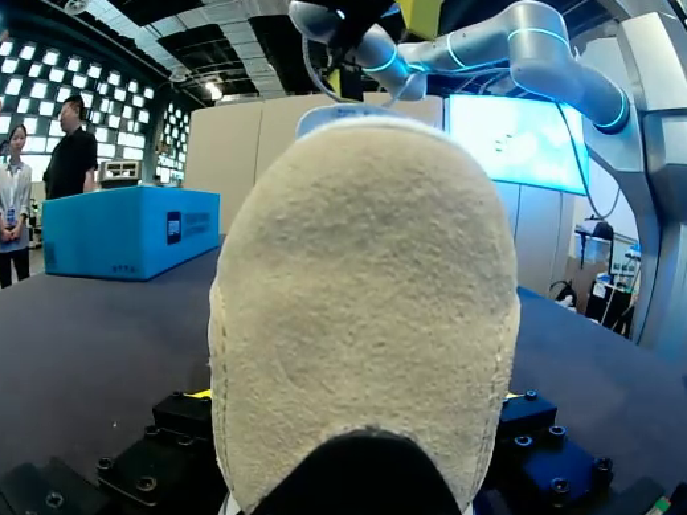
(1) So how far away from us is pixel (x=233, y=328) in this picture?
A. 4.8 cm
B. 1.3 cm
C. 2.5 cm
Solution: A.
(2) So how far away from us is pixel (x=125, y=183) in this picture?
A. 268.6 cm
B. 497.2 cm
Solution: A.
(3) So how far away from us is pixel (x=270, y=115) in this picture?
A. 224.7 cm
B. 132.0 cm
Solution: A.
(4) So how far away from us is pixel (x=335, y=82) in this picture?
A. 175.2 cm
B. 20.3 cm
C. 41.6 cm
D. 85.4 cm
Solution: B.
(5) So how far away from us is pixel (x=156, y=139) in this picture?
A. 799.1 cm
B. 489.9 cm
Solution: B.
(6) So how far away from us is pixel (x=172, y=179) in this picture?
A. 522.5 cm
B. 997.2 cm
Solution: A.
